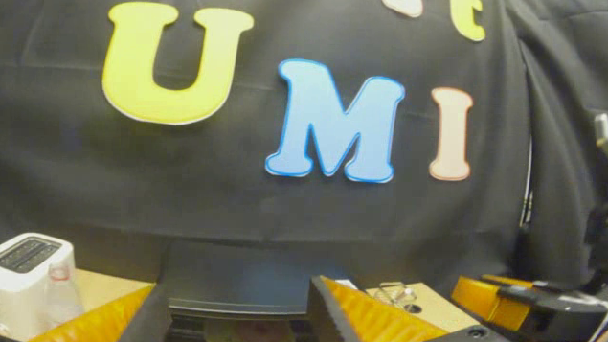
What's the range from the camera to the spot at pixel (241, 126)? 689 mm
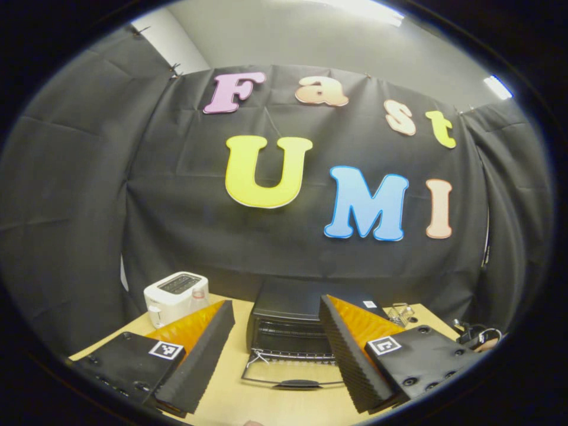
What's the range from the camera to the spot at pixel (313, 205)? 711 mm
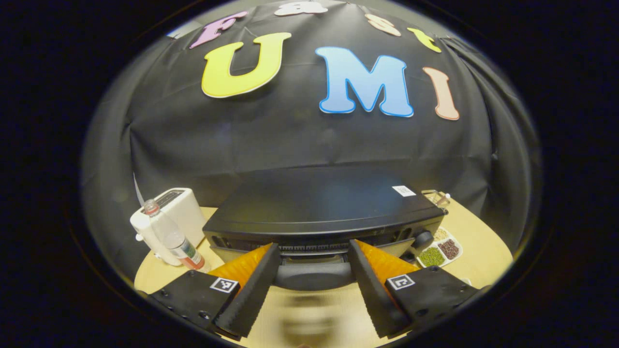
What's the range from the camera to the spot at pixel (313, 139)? 469 mm
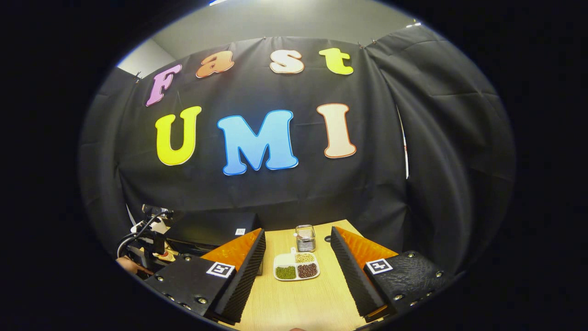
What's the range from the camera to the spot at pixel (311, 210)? 676 mm
